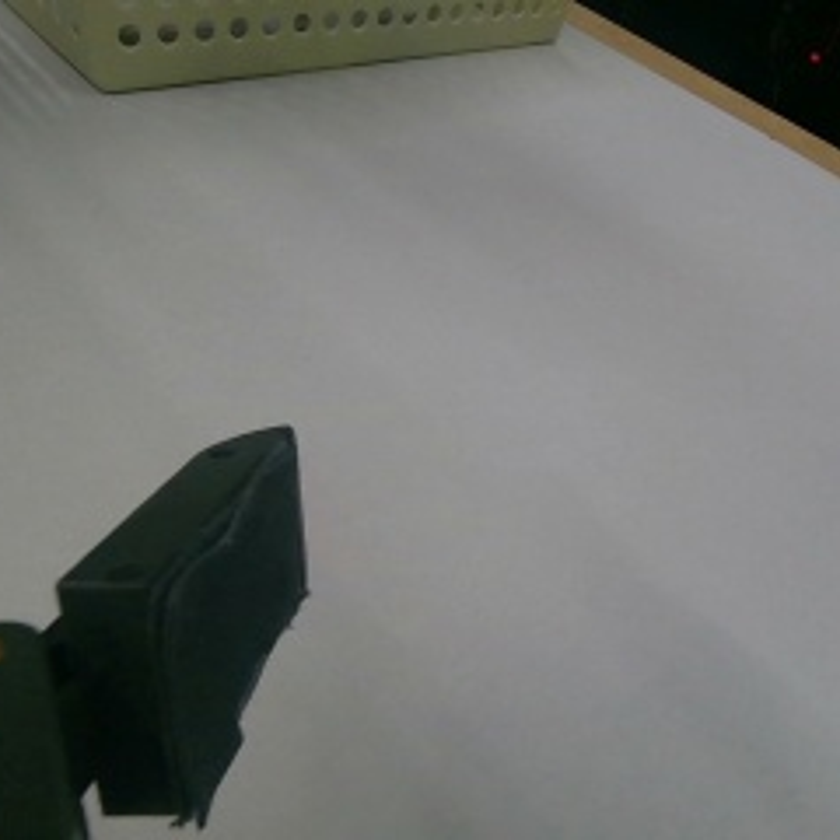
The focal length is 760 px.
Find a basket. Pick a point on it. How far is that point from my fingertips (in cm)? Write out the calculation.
Where the fingertips would meet: at (579, 478), depth ≈ 11.2 cm
Basket: at (141, 43), depth ≈ 29.0 cm
Forward = object depth - fingertip depth = 29.0 - 11.2 = 17.8 cm
Right of the fingertips ≈ -15.4 cm
Down from the fingertips ≈ -15.4 cm
Straight-line distance = sqrt(forward^2 + right^2 + down^2) = sqrt(17.8^2 + (-15.4)^2 + (-15.4)^2) = 28.1 cm
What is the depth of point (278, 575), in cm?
8.7
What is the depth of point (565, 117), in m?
0.38
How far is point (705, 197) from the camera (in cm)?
35.0
